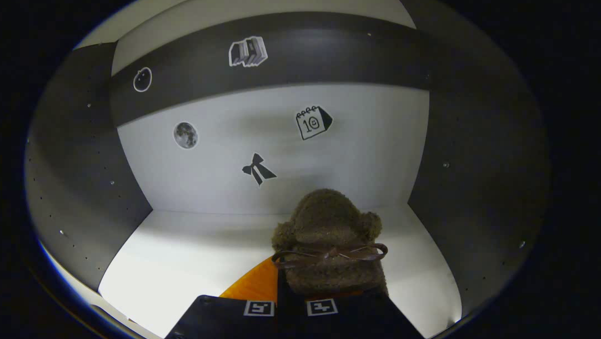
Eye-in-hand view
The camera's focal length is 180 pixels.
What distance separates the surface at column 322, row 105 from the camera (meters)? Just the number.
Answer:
0.195
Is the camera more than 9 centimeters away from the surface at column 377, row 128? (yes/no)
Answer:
Yes.
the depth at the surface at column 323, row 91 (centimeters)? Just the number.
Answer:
18.7
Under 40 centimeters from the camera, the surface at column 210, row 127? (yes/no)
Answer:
Yes.
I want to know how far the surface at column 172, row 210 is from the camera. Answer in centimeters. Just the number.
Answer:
27.2
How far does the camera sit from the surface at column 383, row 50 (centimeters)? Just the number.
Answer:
15.6
